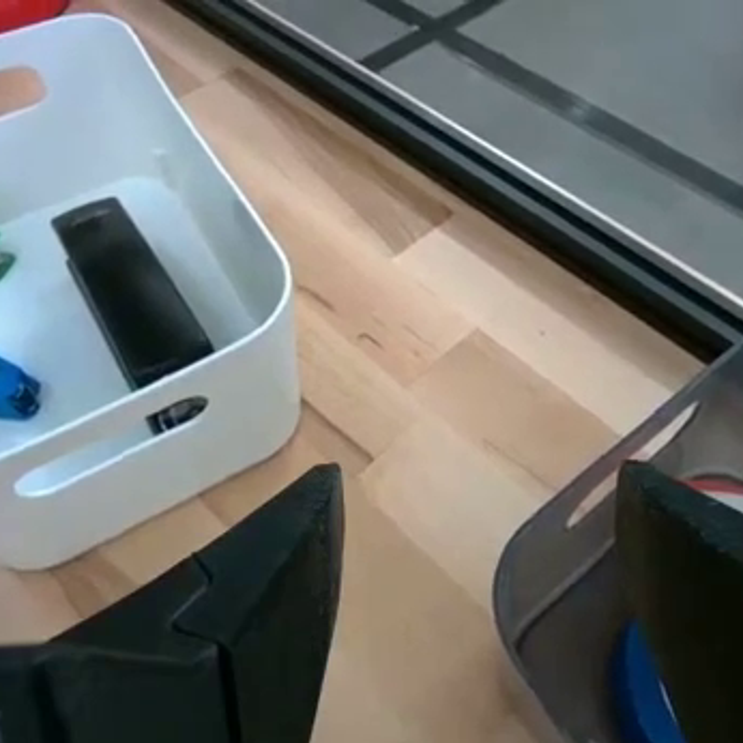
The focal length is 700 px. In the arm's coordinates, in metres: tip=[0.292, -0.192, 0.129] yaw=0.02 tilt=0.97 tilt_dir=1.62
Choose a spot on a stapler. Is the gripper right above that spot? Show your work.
Stapler: pixel (132, 288)
Where the gripper would land: (477, 692)
Offset right in the picture: about -0.126 m
Offset up in the picture: about 0.136 m
Picture right, in the arm's axes = (cos(yaw), sin(yaw)) = (cos(0.02), sin(0.02)) = (1.000, 0.020)
Picture up, in the arm's axes = (-sin(yaw), cos(yaw)) = (-0.020, 1.000)
Move = offset right * picture right + offset up * picture up = -0.126 * (1.000, 0.020) + 0.136 * (-0.020, 1.000) = (-0.129, 0.133) m
Target = tip + move = (0.292, -0.192) + (-0.129, 0.133) = (0.163, -0.059) m
Distance to move = sqrt((-0.129)^2 + 0.133^2) = 0.185 m
Lined up (within 0.02 m)? 0.185 >= 0.02, so no
